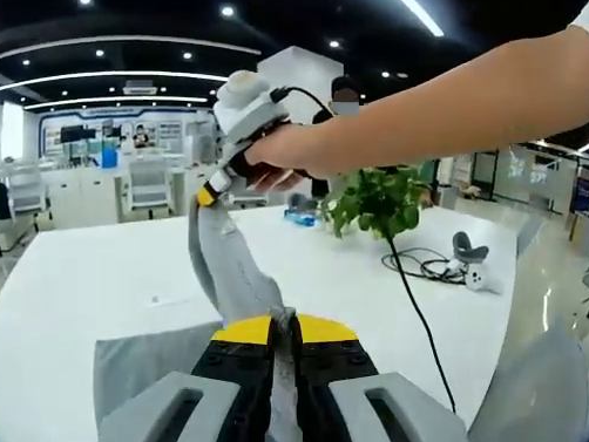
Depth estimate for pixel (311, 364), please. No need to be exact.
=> Approx. 0.07 metres.
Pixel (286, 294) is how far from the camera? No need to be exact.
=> Approx. 0.58 metres.
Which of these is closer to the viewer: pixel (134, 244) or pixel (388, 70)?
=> Pixel (134, 244).
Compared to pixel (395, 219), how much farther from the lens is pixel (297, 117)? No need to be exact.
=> Approx. 2.50 metres.
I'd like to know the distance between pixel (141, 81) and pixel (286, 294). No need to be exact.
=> Approx. 6.35 metres.
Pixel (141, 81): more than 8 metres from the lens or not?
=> No.
